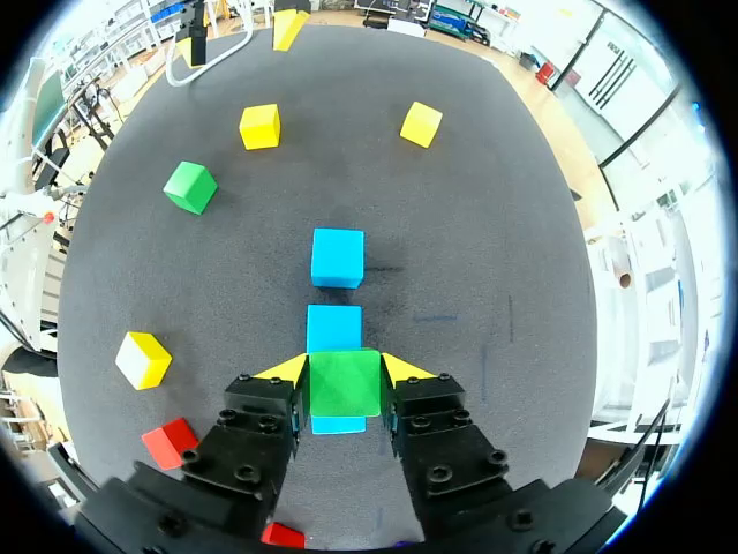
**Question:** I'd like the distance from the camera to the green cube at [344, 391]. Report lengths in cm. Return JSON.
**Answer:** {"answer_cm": 9.2}

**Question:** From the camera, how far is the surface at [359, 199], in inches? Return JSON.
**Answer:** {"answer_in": 7.3}

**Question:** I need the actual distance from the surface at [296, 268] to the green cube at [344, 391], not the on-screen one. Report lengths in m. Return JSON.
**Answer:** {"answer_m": 0.097}

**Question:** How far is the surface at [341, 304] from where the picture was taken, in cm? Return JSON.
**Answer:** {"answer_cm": 16.4}

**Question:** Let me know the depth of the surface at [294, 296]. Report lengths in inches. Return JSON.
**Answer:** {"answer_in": 6.3}

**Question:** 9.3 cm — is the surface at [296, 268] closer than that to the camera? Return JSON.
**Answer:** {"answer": false}

